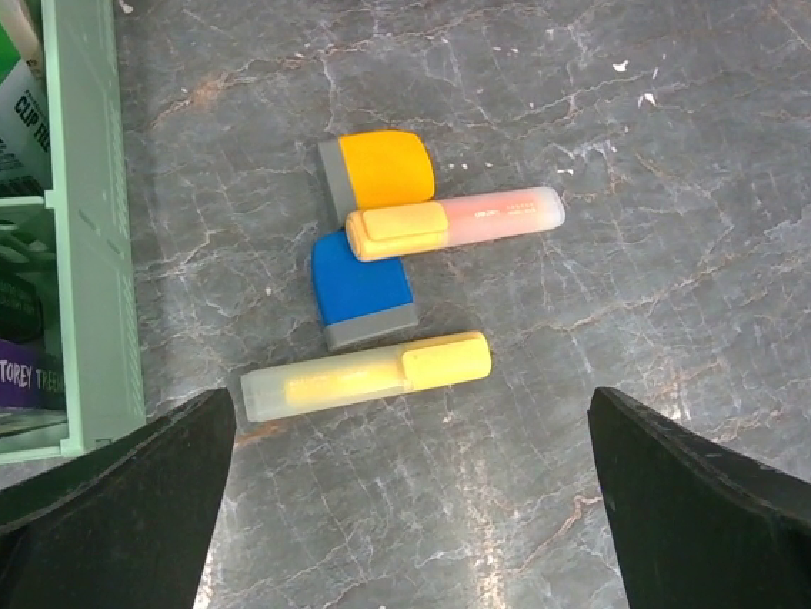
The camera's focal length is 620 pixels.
Compared with the small blue block at 359,276, the jaws are further to the right in the image.
In this photo, the way the mint-green tray at 97,269 must go, left or right, to reach the yellow marker at 369,376 is right.
The mint-green tray at 97,269 lies, in relation to the small orange block at 387,166, on the left side of it in the image.
Vertical direction of the yellow marker at 369,376 from the pink marker at 476,219 in the frame: down
The sideways direction that takes the gripper toward the pink marker at 476,219 is right.
the on-screen vertical direction for getting the small orange block at 387,166 to the yellow marker at 369,376 is down
